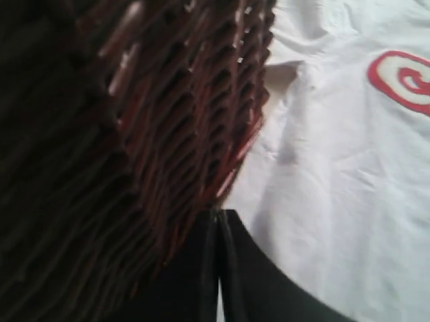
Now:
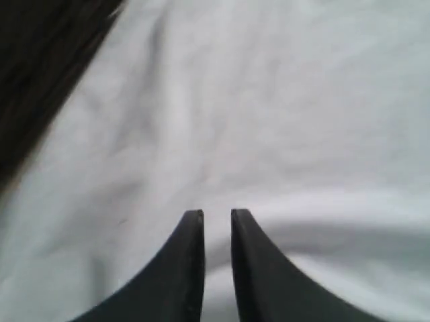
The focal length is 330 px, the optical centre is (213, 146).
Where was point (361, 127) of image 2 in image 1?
out of view
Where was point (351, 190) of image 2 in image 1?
out of view
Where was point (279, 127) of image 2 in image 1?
out of view
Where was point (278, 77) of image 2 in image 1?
[392, 297]
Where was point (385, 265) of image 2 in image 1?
out of view
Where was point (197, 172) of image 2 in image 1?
out of view
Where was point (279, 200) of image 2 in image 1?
out of view
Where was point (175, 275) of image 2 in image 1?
on the gripper
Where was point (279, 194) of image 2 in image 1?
out of view
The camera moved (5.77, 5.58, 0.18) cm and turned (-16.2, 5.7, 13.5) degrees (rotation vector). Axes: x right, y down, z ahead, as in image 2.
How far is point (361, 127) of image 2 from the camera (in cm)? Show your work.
Same point in image 1: out of view, so can't triangulate
Depth ≈ 22.7 cm
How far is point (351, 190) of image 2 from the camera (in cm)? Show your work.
Same point in image 1: out of view, so can't triangulate
Depth ≈ 21.5 cm
